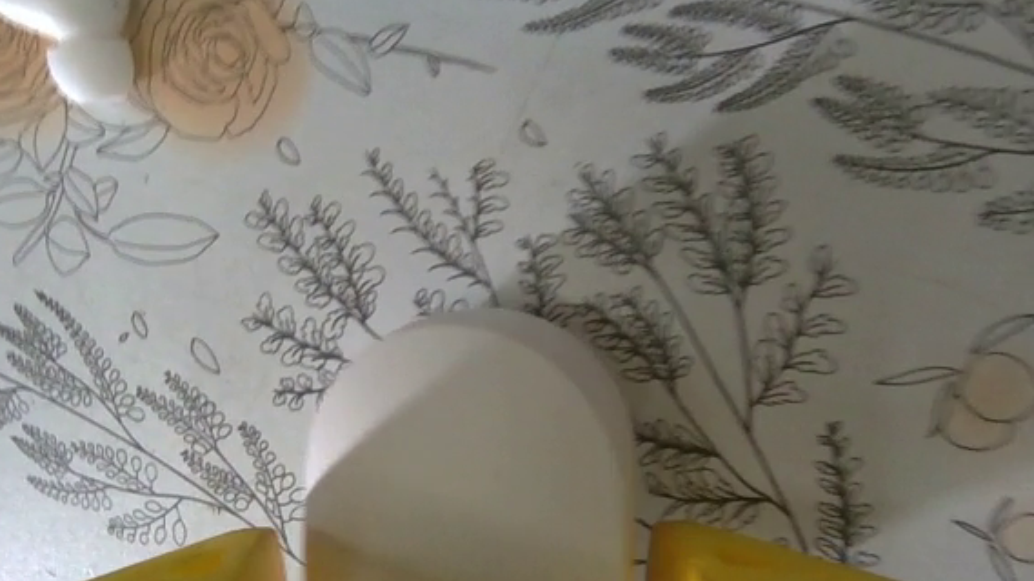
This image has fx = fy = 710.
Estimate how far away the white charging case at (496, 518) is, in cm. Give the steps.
True span: about 4.1 cm
Opposite edges: (306, 518), (633, 518)
Span in pixels = 633 - 306 = 327 px
Depth = focal length * true span / span in pixels = 710 * 4.1 / 327 = 8.9 cm
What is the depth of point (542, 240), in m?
0.10
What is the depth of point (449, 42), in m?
0.10
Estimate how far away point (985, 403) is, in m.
0.09
